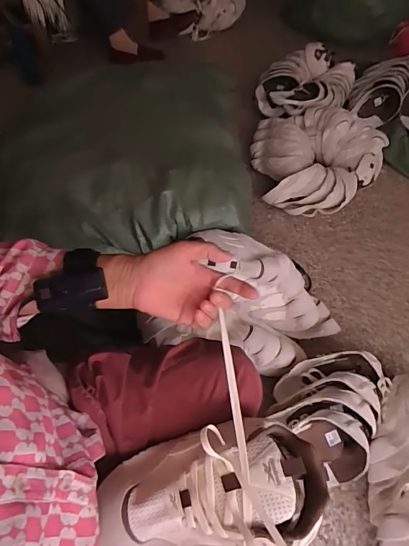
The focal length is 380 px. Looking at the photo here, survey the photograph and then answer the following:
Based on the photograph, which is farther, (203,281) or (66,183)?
(66,183)

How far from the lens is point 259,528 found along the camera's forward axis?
1.144ft

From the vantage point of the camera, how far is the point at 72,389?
1.407 feet

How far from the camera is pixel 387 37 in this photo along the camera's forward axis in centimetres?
157.2

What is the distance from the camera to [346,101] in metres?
1.422

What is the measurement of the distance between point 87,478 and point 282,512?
0.186 meters

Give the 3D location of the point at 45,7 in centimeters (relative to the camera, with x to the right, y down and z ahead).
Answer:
(-59.7, -99.3, 142.2)

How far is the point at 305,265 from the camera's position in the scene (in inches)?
43.33

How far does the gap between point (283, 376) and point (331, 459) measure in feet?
0.613

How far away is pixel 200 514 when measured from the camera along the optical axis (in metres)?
0.362

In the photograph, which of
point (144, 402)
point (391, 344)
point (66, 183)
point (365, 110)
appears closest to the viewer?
point (144, 402)

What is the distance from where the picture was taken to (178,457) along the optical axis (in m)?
0.403

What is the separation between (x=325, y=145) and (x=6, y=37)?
1.303 meters

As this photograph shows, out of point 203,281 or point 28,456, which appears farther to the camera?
point 203,281

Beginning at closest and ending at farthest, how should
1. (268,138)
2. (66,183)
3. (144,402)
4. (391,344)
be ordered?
(144,402) → (66,183) → (391,344) → (268,138)

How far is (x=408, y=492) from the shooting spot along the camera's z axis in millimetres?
687

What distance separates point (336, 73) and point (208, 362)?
1288 mm

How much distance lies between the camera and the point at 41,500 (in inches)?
10.97

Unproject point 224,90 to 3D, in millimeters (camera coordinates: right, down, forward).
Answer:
(62, -575, 1218)

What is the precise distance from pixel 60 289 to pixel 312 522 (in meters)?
0.343

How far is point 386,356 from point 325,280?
0.810ft

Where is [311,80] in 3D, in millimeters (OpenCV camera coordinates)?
(376, -680, 1373)

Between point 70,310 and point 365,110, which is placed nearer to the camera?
point 70,310
